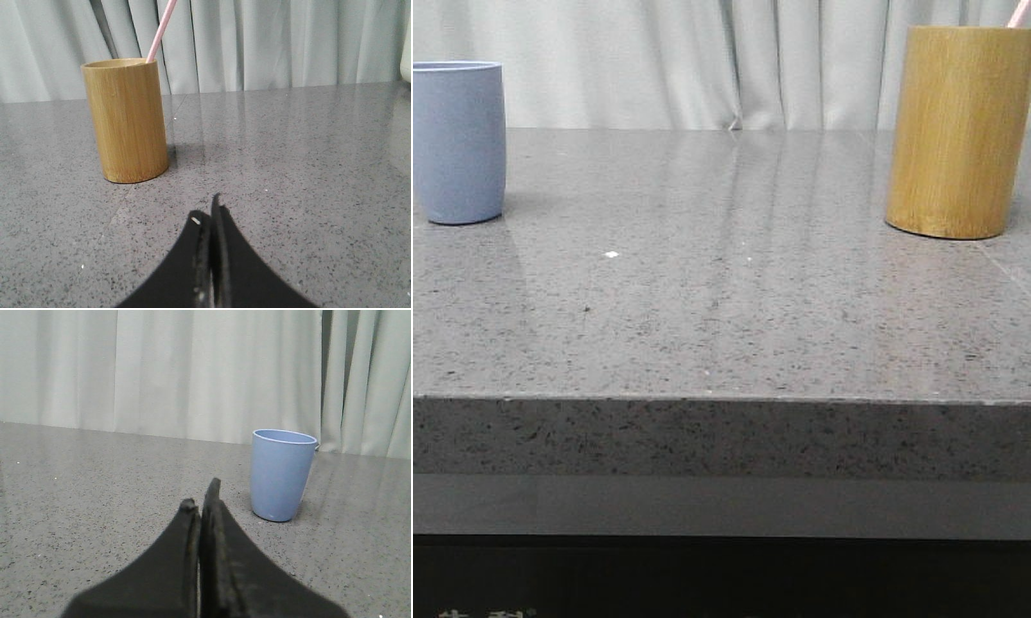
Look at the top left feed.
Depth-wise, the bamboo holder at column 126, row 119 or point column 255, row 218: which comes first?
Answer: Point column 255, row 218 is closest.
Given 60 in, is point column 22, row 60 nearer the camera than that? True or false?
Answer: True
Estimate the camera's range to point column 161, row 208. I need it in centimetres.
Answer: Point column 161, row 208 sits about 31.0 cm away.
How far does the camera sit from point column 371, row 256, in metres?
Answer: Looks like 0.229 m.
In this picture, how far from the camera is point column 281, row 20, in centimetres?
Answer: 69.5 cm, roughly.
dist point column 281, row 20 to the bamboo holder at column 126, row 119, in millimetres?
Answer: It's about 505 mm.
